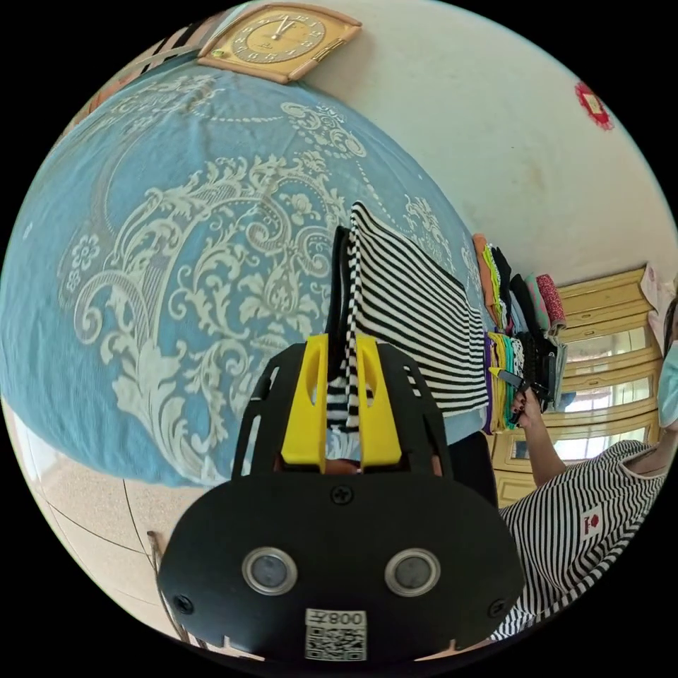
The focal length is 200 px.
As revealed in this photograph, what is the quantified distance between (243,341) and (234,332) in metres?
0.012

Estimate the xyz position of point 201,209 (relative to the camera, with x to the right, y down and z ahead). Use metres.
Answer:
(-0.154, -0.149, 0.155)

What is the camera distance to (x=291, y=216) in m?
0.228

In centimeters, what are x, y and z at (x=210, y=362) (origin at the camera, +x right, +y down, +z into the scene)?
(-11.7, 1.6, 15.4)

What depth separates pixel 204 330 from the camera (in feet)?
0.506

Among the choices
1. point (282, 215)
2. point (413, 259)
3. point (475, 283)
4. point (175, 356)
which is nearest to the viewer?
point (175, 356)

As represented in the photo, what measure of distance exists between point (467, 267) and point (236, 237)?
0.857m

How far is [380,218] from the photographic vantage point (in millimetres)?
350

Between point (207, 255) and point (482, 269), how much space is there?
3.610ft

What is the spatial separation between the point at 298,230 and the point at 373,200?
228 millimetres

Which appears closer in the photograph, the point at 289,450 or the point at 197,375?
the point at 289,450

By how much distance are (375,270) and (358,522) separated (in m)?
0.302

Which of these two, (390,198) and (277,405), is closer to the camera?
(277,405)

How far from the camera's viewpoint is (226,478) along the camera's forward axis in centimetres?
14.0

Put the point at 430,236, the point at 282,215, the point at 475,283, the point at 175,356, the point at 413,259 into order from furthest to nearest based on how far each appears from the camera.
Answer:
the point at 475,283
the point at 430,236
the point at 413,259
the point at 282,215
the point at 175,356

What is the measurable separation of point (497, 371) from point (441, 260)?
0.472m

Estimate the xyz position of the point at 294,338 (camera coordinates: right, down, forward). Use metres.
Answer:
(-0.050, -0.007, 0.211)

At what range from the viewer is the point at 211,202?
16.2 cm

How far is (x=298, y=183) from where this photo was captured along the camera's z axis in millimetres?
241

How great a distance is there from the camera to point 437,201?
615 mm

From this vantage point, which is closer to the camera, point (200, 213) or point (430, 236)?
point (200, 213)

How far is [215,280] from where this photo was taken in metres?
0.164

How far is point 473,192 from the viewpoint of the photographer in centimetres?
66.6
